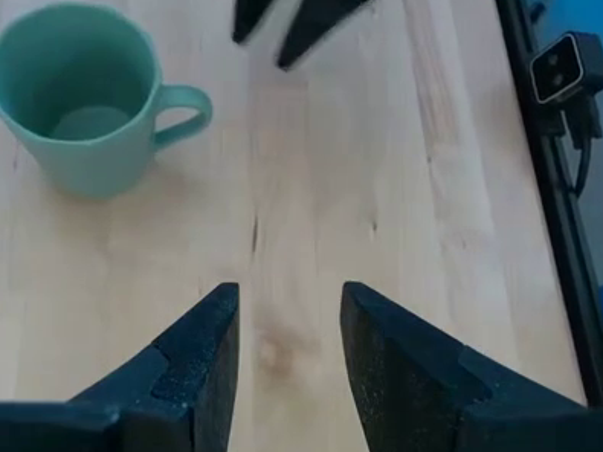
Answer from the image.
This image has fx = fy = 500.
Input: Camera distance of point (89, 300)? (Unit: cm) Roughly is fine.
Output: around 30 cm
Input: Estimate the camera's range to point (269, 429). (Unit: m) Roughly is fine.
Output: around 0.30 m
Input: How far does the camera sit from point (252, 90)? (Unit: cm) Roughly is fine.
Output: around 38 cm
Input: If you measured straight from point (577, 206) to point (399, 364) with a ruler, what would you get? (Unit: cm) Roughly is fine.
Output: around 40 cm
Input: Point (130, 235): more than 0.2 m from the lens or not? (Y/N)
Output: Y
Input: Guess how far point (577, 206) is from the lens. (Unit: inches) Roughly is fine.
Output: around 16 in
